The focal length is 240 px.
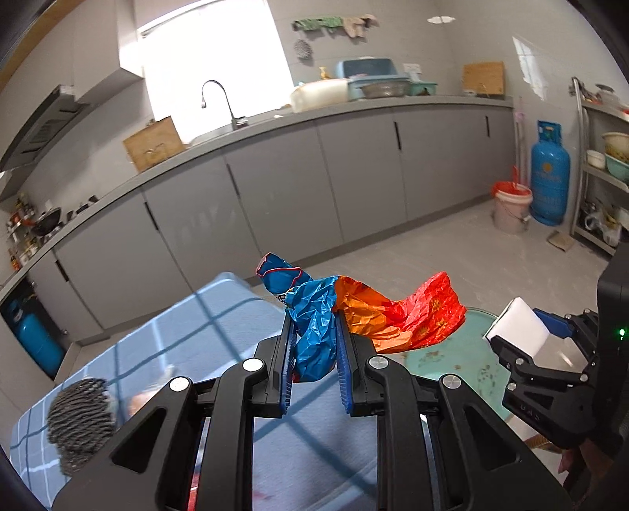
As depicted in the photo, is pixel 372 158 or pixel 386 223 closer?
pixel 372 158

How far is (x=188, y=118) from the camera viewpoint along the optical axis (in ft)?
4.092

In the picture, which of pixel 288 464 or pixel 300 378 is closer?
pixel 300 378

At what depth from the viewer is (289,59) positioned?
120.4 centimetres

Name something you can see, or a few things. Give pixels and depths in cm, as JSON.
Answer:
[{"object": "crumpled wrapper", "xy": [370, 315], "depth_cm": 13.8}, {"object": "bench", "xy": [197, 326], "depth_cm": 34.9}]

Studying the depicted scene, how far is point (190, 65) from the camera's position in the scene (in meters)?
1.072

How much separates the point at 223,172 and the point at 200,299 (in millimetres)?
732

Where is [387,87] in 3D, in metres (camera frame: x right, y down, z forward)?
(0.397, -0.902, 1.008)

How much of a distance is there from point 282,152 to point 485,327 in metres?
0.978

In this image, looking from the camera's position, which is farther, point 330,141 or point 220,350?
point 330,141

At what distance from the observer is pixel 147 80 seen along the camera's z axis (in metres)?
1.010

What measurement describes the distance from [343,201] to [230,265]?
0.649m

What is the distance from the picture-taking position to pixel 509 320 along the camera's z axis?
16.4 centimetres

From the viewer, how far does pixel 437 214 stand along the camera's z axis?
1369 millimetres

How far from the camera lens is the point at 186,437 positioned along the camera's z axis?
4.7 cm

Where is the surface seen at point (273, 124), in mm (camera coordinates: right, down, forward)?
(-165, -568, 910)

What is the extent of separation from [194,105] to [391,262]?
5.089 ft

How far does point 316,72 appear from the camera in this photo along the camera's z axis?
128.5cm
